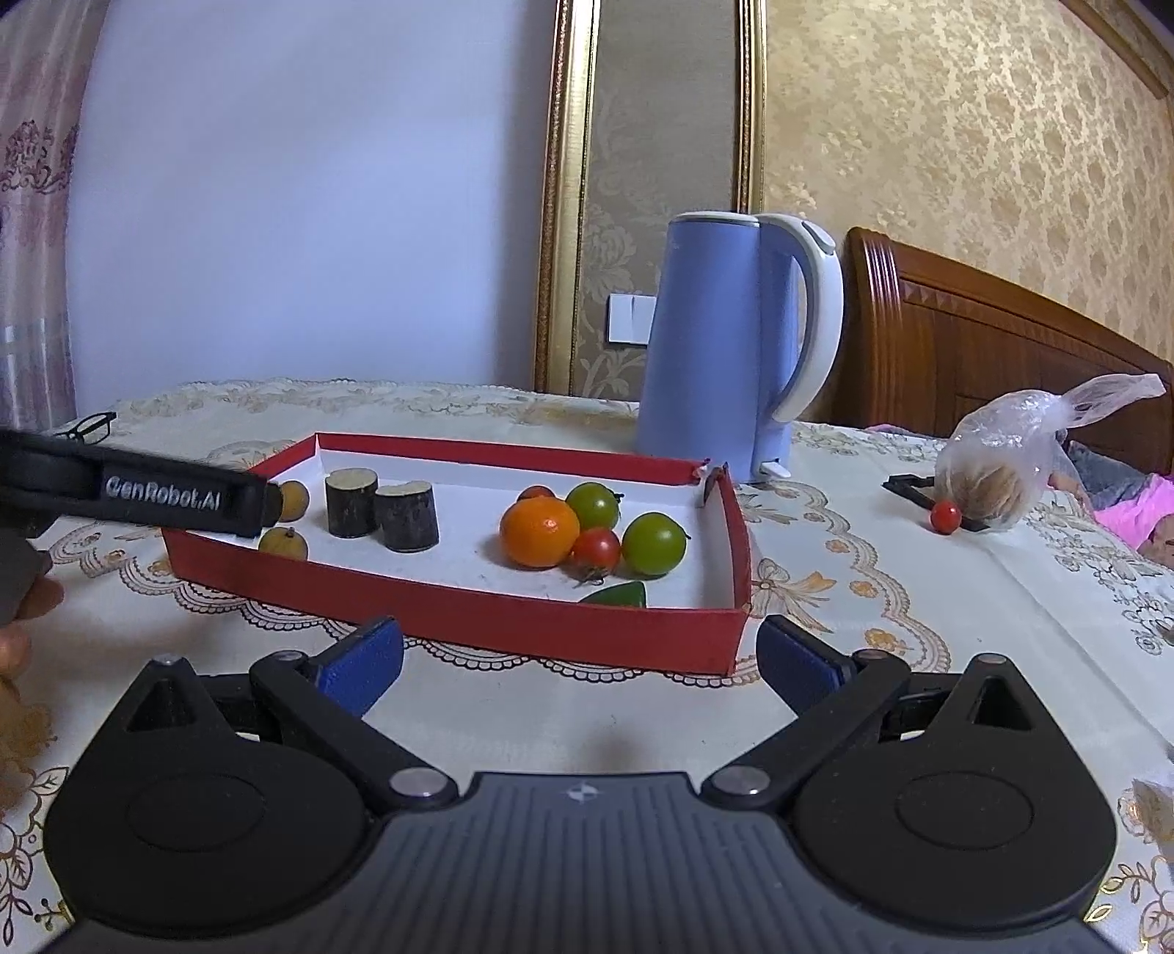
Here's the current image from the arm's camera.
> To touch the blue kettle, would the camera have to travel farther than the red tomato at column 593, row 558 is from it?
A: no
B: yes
B
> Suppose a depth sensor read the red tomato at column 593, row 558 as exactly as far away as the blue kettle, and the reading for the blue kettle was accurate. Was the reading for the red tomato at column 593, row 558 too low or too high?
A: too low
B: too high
B
